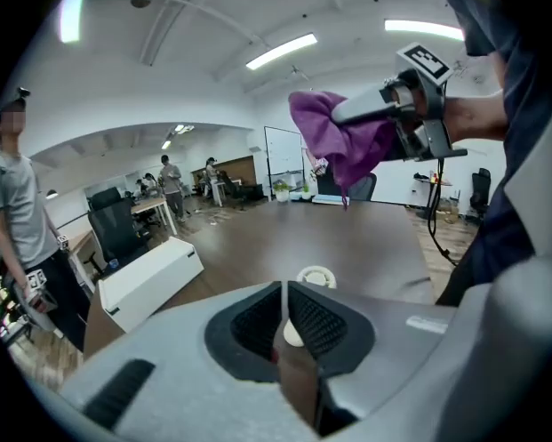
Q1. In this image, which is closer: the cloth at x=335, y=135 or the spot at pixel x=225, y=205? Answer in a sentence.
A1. For the cloth at x=335, y=135 versus the spot at pixel x=225, y=205, closer to the camera is the cloth at x=335, y=135.

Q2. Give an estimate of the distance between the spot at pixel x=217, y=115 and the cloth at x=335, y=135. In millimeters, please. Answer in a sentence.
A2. The direct distance between the spot at pixel x=217, y=115 and the cloth at x=335, y=135 works out to 3548 millimeters.

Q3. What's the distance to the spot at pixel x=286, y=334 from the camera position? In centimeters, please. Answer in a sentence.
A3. In this image, the depth of the spot at pixel x=286, y=334 is roughly 17.1 centimeters.

